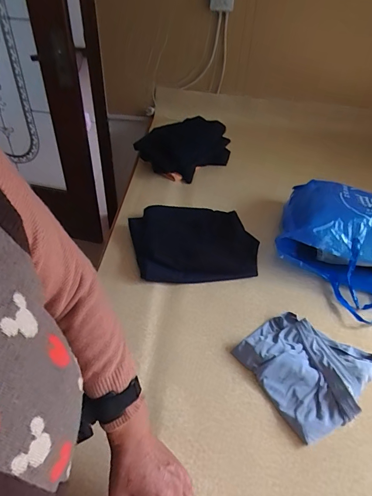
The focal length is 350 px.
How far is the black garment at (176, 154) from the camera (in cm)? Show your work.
Endpoints: (134, 150), (228, 150)
Actual size ≈ 33.3 cm
Apparent size = 228 − 134 = 94 px
Distance from the camera = focal length × actual size ÷ apparent size = 350 × 33.3 ÷ 94 = 124.0 cm
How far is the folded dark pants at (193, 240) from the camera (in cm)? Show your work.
Endpoints: (132, 242), (259, 242)
Actual size ≈ 33.2 cm
Apparent size = 259 − 132 = 127 px
Distance from the camera = focal length × actual size ÷ apparent size = 350 × 33.2 ÷ 127 = 91.5 cm
